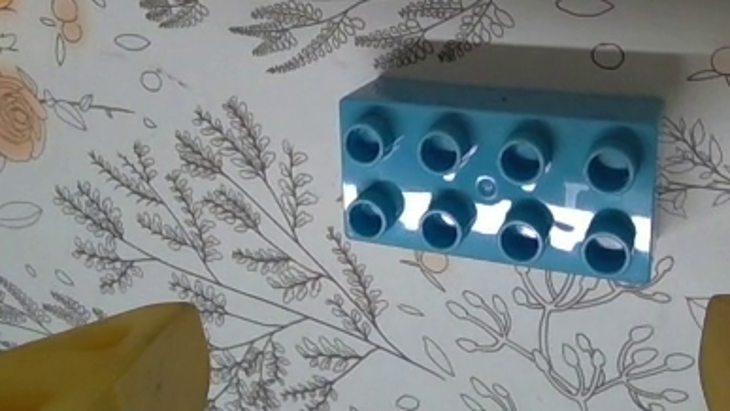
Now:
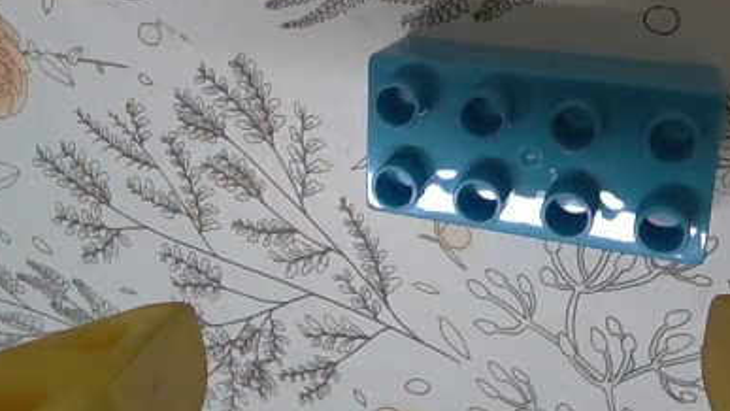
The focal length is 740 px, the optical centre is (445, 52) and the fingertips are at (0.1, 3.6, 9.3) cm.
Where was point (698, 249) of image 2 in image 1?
[642, 271]
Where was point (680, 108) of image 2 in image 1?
[616, 139]
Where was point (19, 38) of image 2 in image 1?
[37, 88]
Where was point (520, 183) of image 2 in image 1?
[478, 212]
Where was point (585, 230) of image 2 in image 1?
[537, 255]
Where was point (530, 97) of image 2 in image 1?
[482, 133]
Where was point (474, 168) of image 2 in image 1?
[436, 199]
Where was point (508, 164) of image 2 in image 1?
[466, 195]
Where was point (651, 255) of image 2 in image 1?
[603, 276]
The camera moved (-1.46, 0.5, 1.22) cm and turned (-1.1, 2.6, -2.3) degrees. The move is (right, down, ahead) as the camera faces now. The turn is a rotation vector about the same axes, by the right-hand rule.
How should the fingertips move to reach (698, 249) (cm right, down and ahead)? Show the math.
Same point in image 1: (642, 271)
Lens distortion: small
Without the rotation = (642, 271) rotated by (1.1, -2.6, 2.3) degrees = (597, 260)
Parallax in x = 597 - 698 = -101 px
Pixels from centre = 597 - 445 = 152 px
Depth = (focal length × move right - pixels from centre × move ahead) / parallax = (740 × (-1.46) - 152 × 1.22) / (-101) = (-1080.4 - 185.44) / (-101) = -1265.84 / (-101) = 12.5 cm
Right of the camera = (x - centre x) × depth / focal length = (698 - 445) × 12.5 / 740 = 4.3 cm
Down from the camera = (y - centre y) × depth / focal length = (249 - 52) × 12.5 / 740 = 3.3 cm
From the fingertips = (right, down, depth) - fingertips = (4.3, 3.3, 12.5) - (0.1, 3.6, 9.3) = (4.2, -0.3, 3.2) cm
Between the fingers? no
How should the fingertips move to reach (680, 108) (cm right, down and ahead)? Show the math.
Same point in image 1: (616, 139)
Lens distortion: small
Without the rotation = (616, 139) rotated by (1.1, -2.6, 2.3) degrees = (577, 130)
Parallax in x = 577 - 680 = -103 px
Pixels from centre = 577 - 445 = 132 px
Depth = (focal length × move right - pixels from centre × move ahead) / parallax = (740 × (-1.46) - 132 × 1.22) / (-103) = (-1080.4 - 161.04) / (-103) = -1241.44 / (-103) = 12.1 cm
Right of the camera = (x - centre x) × depth / focal length = (680 - 445) × 12.1 / 740 = 3.8 cm
Down from the camera = (y - centre y) × depth / focal length = (108 - 52) × 12.1 / 740 = 0.9 cm
From the fingertips = (right, down, depth) - fingertips = (3.8, 0.9, 12.1) - (0.1, 3.6, 9.3) = (3.7, -2.7, 2.8) cm
Between the fingers? no
